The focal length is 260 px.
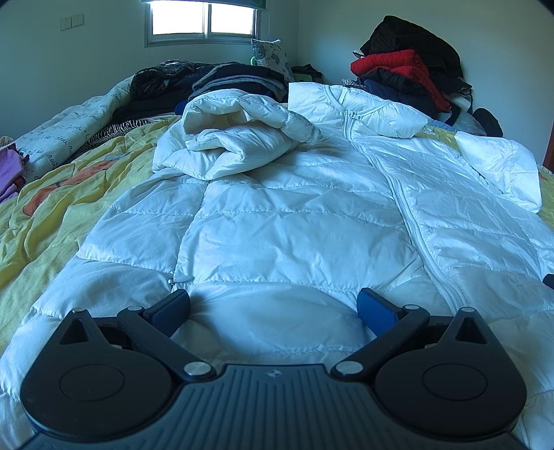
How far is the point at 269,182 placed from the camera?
241 mm

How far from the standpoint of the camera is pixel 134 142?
0.470 m

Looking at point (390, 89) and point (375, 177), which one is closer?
point (375, 177)

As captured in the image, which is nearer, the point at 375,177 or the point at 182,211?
the point at 182,211

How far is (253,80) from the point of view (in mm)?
588

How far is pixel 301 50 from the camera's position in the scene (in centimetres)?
229.3

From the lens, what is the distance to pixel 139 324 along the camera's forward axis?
0.252ft

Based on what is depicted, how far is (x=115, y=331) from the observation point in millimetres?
76

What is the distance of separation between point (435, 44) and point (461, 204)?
175.8 centimetres

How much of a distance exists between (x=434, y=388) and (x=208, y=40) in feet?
7.620

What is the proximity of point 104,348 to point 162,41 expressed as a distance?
2112 mm

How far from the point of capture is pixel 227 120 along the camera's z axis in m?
0.259

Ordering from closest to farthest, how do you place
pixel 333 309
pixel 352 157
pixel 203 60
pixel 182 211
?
pixel 333 309, pixel 182 211, pixel 352 157, pixel 203 60

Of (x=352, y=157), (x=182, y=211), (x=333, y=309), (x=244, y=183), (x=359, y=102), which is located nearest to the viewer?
(x=333, y=309)

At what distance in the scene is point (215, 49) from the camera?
5.711 feet

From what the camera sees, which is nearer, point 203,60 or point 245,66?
point 245,66

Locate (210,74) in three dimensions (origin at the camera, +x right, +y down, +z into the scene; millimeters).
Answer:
(-175, -427, 607)

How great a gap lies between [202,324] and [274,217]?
91 mm

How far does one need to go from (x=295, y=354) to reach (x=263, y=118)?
0.700ft

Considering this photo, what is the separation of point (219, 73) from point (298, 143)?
0.449 m

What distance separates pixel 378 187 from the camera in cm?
23.7

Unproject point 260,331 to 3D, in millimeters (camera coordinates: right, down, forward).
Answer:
(-6, 48, 117)

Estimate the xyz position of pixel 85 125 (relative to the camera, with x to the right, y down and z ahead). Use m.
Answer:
(-0.513, -0.283, 0.524)
